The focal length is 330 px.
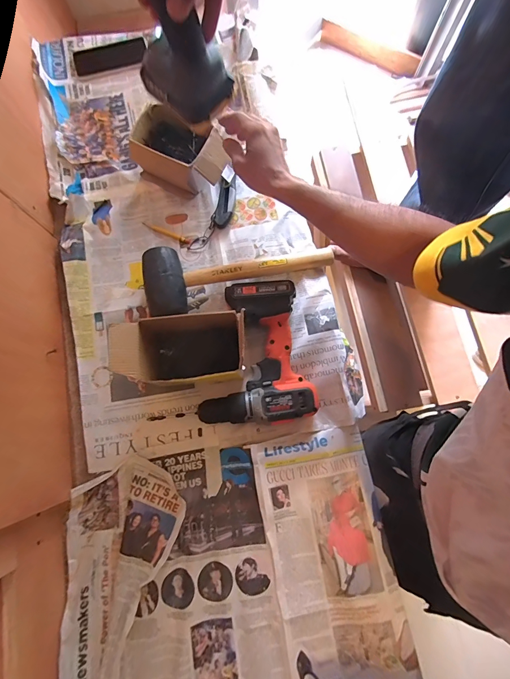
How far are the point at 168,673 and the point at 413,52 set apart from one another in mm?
2271

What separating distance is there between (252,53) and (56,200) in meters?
0.48

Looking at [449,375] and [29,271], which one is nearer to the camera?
[29,271]

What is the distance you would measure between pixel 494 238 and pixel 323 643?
564mm

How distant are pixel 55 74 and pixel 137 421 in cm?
74.9

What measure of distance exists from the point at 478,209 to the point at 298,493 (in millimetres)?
521

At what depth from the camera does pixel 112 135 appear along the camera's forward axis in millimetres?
668

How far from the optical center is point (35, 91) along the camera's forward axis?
0.65 meters

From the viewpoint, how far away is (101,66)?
709 millimetres

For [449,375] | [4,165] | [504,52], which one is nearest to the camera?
[504,52]

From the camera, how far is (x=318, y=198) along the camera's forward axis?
17.39 inches

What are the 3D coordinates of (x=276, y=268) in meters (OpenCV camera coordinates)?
(0.038, -0.126, 0.580)

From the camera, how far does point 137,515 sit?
503 mm

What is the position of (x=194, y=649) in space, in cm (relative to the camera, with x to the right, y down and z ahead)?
(-8.6, 43.9, 46.5)

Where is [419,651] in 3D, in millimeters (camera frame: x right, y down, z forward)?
(611, 1156, 1217)

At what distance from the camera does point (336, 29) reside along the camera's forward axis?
64.23 inches

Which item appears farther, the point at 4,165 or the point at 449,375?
the point at 449,375

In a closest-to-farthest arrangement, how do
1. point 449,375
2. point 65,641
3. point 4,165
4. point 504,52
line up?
point 504,52
point 65,641
point 4,165
point 449,375

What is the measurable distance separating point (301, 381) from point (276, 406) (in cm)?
5.6

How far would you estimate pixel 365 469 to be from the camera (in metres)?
0.52

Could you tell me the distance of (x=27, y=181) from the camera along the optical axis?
57.1cm

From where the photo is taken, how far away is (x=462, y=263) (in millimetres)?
267
